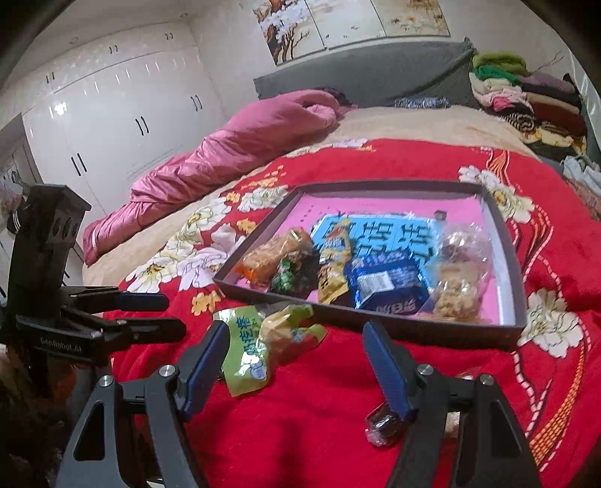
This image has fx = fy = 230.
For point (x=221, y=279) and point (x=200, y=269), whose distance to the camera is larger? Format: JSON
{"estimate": "point (x=200, y=269)"}
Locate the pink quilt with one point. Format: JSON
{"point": [240, 149]}
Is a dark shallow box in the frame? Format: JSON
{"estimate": true}
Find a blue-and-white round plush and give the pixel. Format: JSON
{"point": null}
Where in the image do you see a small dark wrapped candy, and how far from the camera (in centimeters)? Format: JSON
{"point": [382, 426], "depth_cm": 10.9}
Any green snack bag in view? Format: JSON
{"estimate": true}
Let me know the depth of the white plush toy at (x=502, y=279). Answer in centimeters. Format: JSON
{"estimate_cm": null}
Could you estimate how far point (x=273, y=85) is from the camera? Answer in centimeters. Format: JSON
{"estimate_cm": 185.4}
